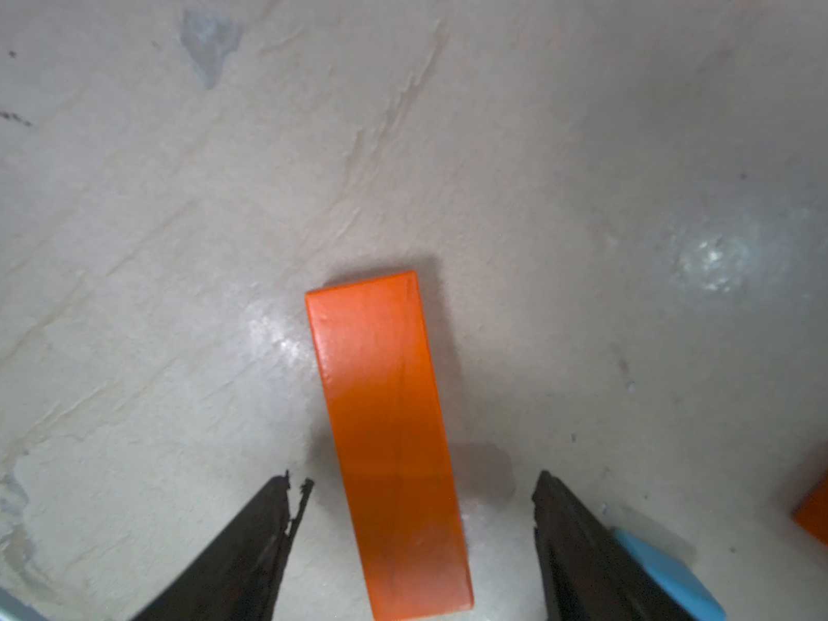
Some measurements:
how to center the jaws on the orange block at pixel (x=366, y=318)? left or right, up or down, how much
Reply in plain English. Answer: Move 1.2 cm to the left and 4.8 cm up.
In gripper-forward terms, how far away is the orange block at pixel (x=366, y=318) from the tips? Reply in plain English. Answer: That'd be 1.2 cm.
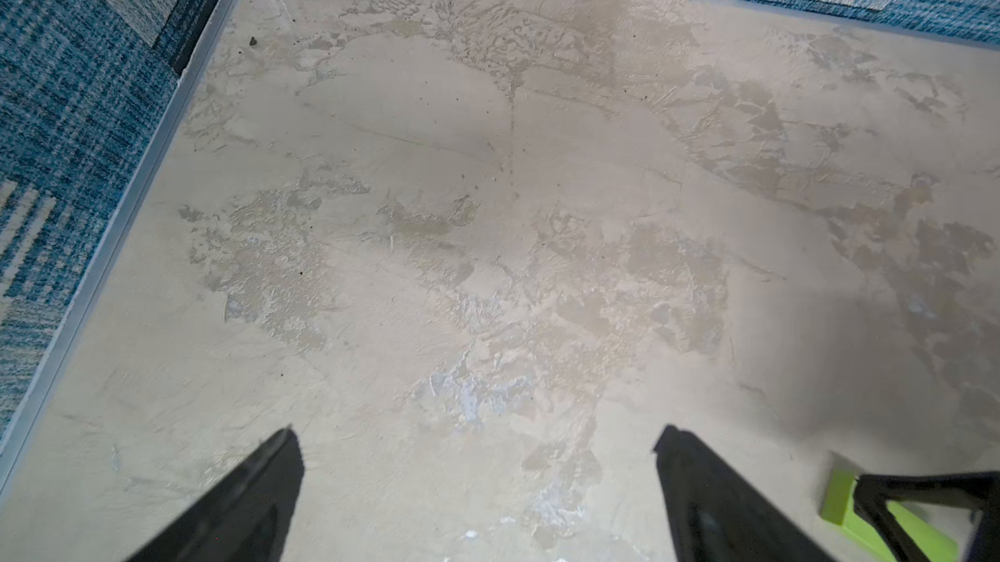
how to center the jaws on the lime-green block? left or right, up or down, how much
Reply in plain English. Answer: Move 25.3 cm to the right and 15.9 cm down.
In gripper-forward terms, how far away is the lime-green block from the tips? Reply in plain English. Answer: That'd be 5.7 cm.
